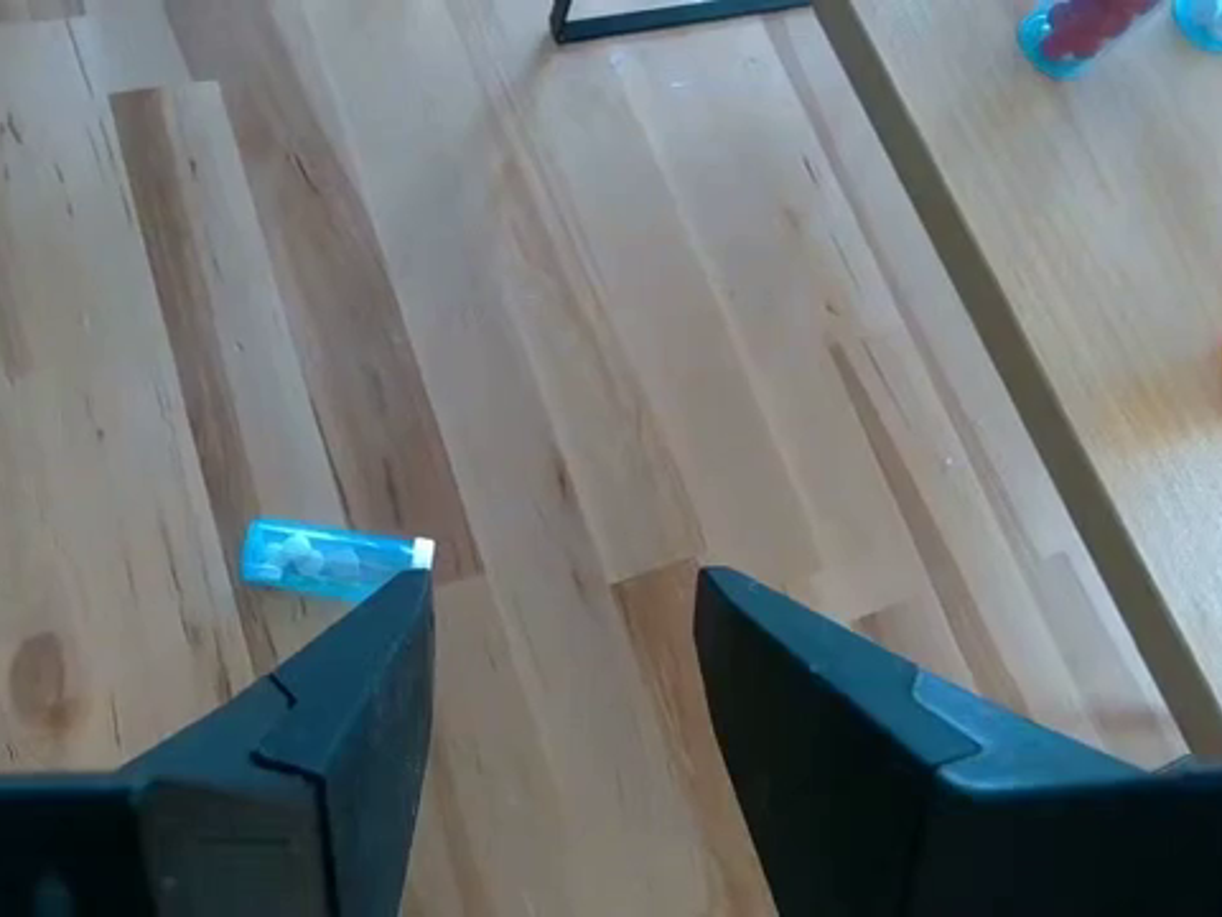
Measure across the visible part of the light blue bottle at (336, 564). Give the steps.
Physical span ≈ 2.3 cm
Edge pixels: (332, 596), (341, 531)
Span in pixels = √((341 − 332)² + (596 − 531)²) = 66 px
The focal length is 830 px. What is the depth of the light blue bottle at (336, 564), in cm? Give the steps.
Depth = focal length × physical span ÷ span in pixels = 830 × 2.3 ÷ 66 = 28.9 cm
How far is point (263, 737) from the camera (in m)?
0.062
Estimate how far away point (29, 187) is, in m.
0.311
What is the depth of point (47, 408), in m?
0.290
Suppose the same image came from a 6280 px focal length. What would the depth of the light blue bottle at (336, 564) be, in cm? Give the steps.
Depth = focal length × physical span ÷ span in pixels = 6280 × 2.3 ÷ 66 = 218.8 cm
